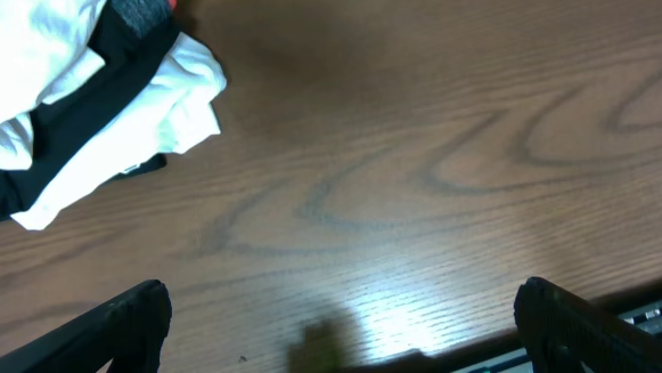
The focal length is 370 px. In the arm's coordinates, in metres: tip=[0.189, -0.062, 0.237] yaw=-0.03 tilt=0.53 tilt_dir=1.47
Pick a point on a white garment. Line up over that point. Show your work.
White garment: pixel (163, 123)
Going straight down, the gripper lands at: (330, 224)
Offset right in the image ≈ -0.141 m
Offset up in the image ≈ 0.085 m
Image right, in the arm's axes = (cos(yaw), sin(yaw)) = (cos(-0.03), sin(-0.03)) = (1.000, -0.030)
Image up, in the arm's axes = (-sin(yaw), cos(yaw)) = (0.030, 1.000)
Move = offset right × image right + offset up × image up = -0.141 × (1.000, -0.030) + 0.085 × (0.030, 1.000) = (-0.138, 0.089) m
New position = tip + move = (0.189, -0.062) + (-0.138, 0.089) = (0.051, 0.027) m
Length of the move = √((-0.138)² + 0.089²) = 0.164 m
Lined up before moving (within 0.02 m)? 0.164 ≥ 0.02, so no
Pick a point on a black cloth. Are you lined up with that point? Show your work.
Black cloth: pixel (66, 121)
Going straight down, the gripper lands at: (330, 224)
Offset right in the image ≈ -0.187 m
Offset up in the image ≈ 0.076 m
Image right, in the arm's axes = (cos(yaw), sin(yaw)) = (cos(-0.03), sin(-0.03)) = (1.000, -0.030)
Image up, in the arm's axes = (-sin(yaw), cos(yaw)) = (0.030, 1.000)
Move = offset right × image right + offset up × image up = -0.187 × (1.000, -0.030) + 0.076 × (0.030, 1.000) = (-0.185, 0.082) m
New position = tip + move = (0.189, -0.062) + (-0.185, 0.082) = (0.004, 0.020) m
Length of the move = √((-0.185)² + 0.082²) = 0.202 m
Lined up (within 0.02 m)? 0.202 ≥ 0.02, so no
